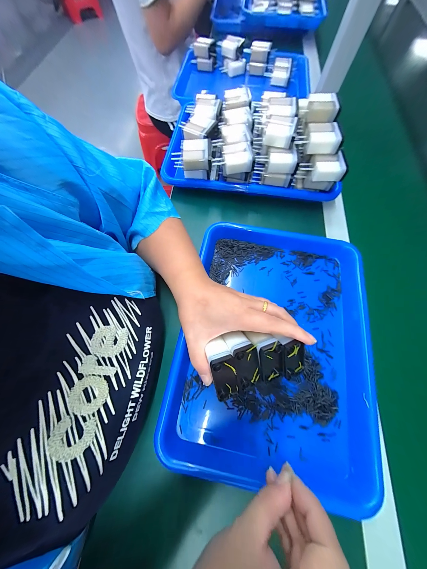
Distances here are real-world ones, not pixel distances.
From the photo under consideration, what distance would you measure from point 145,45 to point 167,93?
125mm

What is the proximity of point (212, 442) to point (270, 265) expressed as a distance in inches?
10.23

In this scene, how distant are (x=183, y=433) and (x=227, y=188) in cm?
38.2

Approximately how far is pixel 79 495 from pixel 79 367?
91 millimetres

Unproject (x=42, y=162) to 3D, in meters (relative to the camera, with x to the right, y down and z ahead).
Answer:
(-0.126, -0.090, 0.133)

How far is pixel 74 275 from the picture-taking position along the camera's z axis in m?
0.141

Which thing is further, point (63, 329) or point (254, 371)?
point (254, 371)

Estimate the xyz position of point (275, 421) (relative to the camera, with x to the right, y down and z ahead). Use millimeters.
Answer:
(78, 173, 230)

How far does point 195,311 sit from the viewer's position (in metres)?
0.190

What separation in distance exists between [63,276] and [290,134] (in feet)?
1.137

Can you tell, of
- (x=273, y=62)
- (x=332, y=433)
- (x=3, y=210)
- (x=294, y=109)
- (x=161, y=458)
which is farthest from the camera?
(x=273, y=62)

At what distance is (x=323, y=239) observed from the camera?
0.294m

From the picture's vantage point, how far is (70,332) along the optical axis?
153mm

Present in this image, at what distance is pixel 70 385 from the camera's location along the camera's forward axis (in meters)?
0.164

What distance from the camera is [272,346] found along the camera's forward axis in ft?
0.547

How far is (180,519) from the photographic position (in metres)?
0.220

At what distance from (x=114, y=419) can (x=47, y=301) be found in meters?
0.120

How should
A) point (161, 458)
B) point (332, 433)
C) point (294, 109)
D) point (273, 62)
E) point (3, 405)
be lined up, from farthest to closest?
point (273, 62), point (294, 109), point (332, 433), point (161, 458), point (3, 405)

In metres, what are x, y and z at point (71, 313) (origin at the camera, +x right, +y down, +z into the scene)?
(-0.119, 0.025, 0.152)

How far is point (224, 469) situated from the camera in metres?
0.199

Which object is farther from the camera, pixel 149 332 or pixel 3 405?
pixel 149 332

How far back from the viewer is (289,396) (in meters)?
0.237

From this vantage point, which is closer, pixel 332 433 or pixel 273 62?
pixel 332 433
